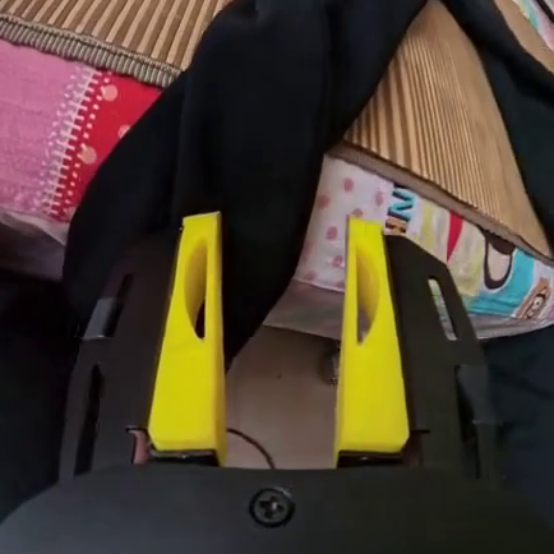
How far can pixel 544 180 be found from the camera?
0.368 m

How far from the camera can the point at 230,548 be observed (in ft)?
0.152

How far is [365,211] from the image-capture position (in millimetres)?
237

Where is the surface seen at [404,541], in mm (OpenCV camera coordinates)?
(19, 41, 46)

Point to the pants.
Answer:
[285,74]

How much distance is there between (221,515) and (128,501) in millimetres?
15

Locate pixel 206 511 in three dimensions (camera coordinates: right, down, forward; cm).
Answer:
(-1.1, 3.7, 5.1)

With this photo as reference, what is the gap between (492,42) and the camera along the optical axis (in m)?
0.365

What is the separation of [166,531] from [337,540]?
0.084 ft

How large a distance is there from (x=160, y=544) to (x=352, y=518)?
29 millimetres

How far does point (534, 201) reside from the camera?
0.367 meters

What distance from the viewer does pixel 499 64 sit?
1.246 feet

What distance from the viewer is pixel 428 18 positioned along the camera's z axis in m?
0.329

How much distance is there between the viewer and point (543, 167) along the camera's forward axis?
0.370 m
